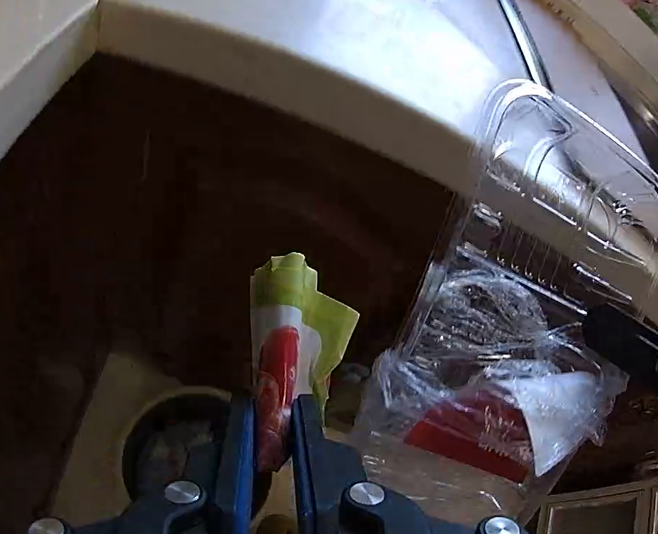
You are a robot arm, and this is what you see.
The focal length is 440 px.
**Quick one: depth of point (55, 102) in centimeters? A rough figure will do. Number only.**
20

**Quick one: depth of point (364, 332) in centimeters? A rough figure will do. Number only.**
42

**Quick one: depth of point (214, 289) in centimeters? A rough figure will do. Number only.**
42

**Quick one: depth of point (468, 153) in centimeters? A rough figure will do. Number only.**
22

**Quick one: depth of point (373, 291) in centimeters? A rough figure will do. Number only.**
35

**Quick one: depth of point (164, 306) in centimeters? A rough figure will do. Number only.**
49

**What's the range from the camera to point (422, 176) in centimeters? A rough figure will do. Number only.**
23

